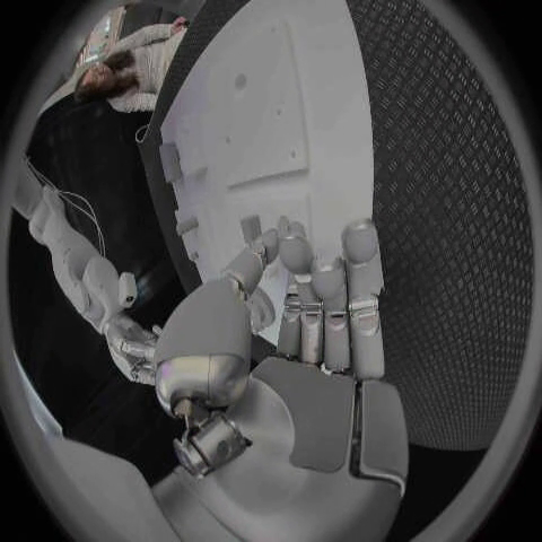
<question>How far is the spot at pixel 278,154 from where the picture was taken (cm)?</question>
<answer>11.2 cm</answer>
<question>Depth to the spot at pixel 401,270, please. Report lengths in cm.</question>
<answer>9.9 cm</answer>
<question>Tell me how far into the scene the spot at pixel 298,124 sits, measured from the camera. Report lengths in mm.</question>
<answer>93 mm</answer>
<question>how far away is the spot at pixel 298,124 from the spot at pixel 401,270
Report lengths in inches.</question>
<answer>4.8 in</answer>
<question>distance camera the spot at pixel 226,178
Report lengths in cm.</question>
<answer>16.0 cm</answer>
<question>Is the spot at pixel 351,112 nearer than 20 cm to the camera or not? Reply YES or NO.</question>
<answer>YES</answer>
